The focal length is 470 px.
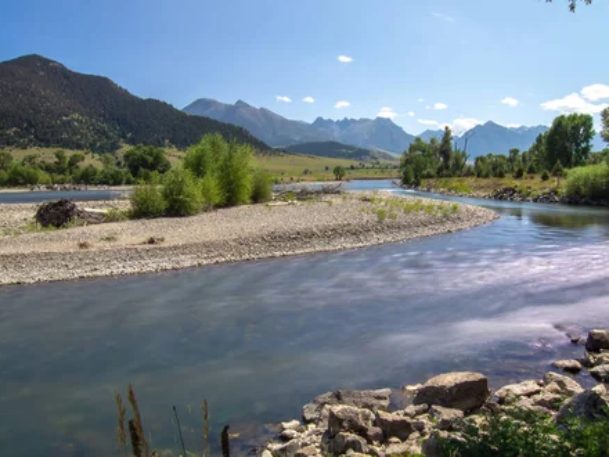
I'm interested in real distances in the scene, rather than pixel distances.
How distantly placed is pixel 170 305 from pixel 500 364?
1047 centimetres

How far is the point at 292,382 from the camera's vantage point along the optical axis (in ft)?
32.3

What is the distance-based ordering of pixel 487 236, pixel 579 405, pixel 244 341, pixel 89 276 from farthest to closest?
pixel 487 236 → pixel 89 276 → pixel 244 341 → pixel 579 405

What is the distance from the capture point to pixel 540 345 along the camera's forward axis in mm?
11126

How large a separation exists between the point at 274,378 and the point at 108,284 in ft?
36.7

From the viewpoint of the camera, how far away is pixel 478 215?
3850 cm

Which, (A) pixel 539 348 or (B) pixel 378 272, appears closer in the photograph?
(A) pixel 539 348

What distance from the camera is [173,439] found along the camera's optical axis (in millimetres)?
7821

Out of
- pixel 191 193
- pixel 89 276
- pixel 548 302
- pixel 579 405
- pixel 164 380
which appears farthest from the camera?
pixel 191 193

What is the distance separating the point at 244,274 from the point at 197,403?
11.1 metres

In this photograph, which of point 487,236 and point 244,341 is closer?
point 244,341

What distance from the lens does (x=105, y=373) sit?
1080 centimetres

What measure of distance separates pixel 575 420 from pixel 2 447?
860cm

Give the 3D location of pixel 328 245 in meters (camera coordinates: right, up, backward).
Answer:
(1.37, -0.95, -25.96)

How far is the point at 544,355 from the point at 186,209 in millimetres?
28422

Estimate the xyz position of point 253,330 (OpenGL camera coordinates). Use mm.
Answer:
(-1382, -2831, -13271)

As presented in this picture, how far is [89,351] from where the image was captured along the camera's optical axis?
40.0 ft

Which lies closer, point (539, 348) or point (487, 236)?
point (539, 348)

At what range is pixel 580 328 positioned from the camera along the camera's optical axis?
1222 cm

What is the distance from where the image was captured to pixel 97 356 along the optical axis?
38.8 feet

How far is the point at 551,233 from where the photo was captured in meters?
30.2

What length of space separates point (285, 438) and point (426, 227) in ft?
86.1

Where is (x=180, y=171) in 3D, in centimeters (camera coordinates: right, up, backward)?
(-914, 428, -3596)
